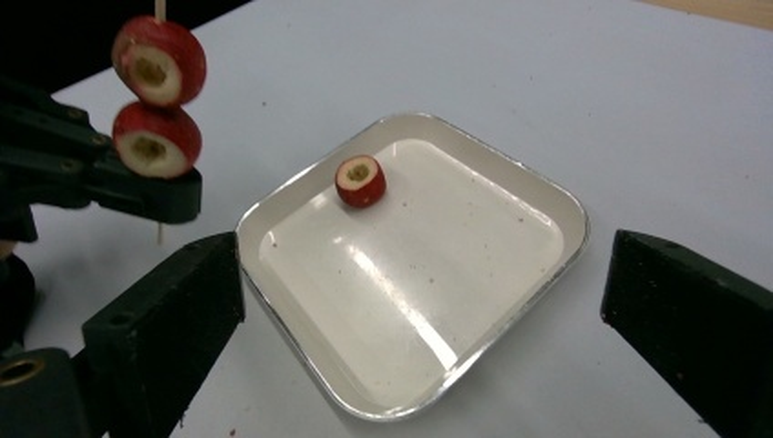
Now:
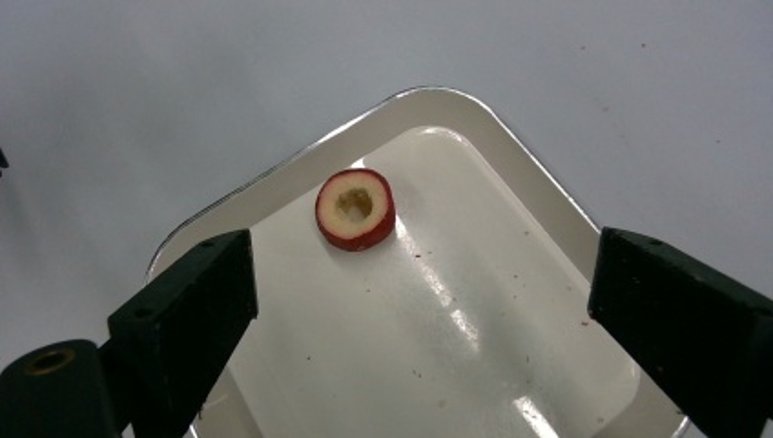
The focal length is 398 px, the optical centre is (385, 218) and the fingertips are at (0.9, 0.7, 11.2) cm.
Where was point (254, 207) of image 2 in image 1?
[294, 199]
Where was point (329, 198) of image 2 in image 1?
[342, 172]
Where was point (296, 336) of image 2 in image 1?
[329, 261]
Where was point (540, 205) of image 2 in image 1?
[476, 161]
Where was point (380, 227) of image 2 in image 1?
[375, 182]
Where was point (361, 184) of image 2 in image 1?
[361, 162]
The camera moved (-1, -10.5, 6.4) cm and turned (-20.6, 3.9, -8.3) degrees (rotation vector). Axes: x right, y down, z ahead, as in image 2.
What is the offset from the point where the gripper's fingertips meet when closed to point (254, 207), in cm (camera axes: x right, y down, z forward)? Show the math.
In image 1: (294, 199)
Lens distortion: small
Corrected for the turn = (294, 199) rotated by (20.6, -3.9, 8.3) degrees = (270, 28)
Disparity in y = 28 - 207 = -179 px
Pixels from centre = 28 - 218 = -190 px
Depth = (focal length × move down - pixels from centre × move ahead) / disparity = (398 × (-10.5) - (-190) × 6.4) / (-179) = (-4179 - (-1216)) / (-179) = -2963 / (-179) = 16.6 cm
Right of the camera = (x - centre x) × depth / focal length = (254 - 385) × 16.6 / 398 = -5.5 cm
Down from the camera = (y - centre y) × depth / focal length = (207 - 218) × 16.6 / 398 = -0.5 cm
From the fingertips = (right, down, depth) - fingertips = (-5.5, -0.5, 16.6) - (0.9, 0.7, 11.2) = (-6.4, -1.2, 5.4) cm
Between the fingers? no
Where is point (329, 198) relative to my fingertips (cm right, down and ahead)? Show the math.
In image 1: (342, 172)
Lens distortion: small
Corrected for the turn = (342, 172) rotated by (20.6, -3.9, 8.3) degrees = (327, 4)
Disparity in y = 4 - 198 = -194 px
Pixels from centre = 4 - 218 = -214 px
Depth = (focal length × move down - pixels from centre × move ahead) / disparity = (398 × (-10.5) - (-214) × 6.4) / (-194) = (-4179 - (-1369.6)) / (-194) = -2809.4 / (-194) = 14.5 cm
Right of the camera = (x - centre x) × depth / focal length = (329 - 385) × 14.5 / 398 = -2.0 cm
Down from the camera = (y - centre y) × depth / focal length = (198 - 218) × 14.5 / 398 = -0.7 cm
From the fingertips = (right, down, depth) - fingertips = (-2.0, -0.7, 14.5) - (0.9, 0.7, 11.2) = (-2.9, -1.4, 3.3) cm
Between the fingers? no
